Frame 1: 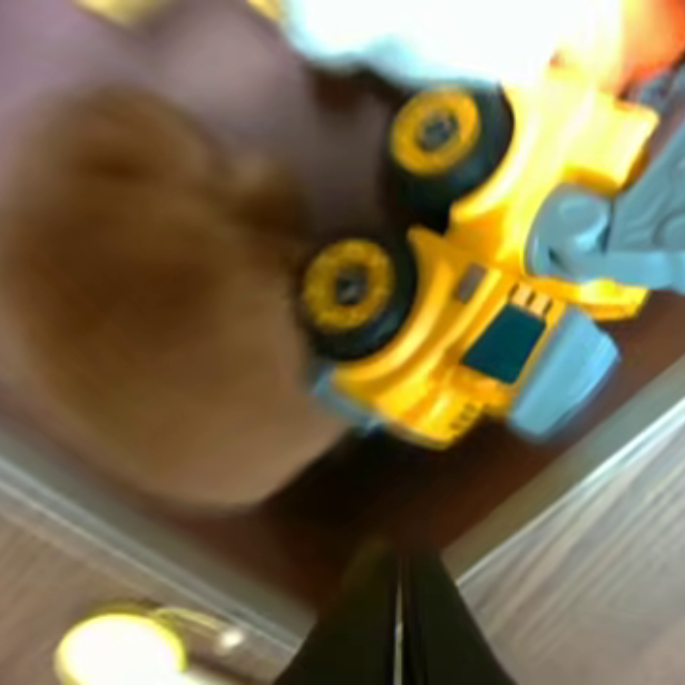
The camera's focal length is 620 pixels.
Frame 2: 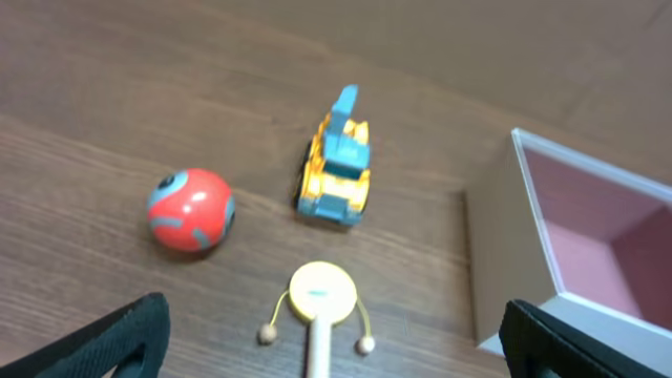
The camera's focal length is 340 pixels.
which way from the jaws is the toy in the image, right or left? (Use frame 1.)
right

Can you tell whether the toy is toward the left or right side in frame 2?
left

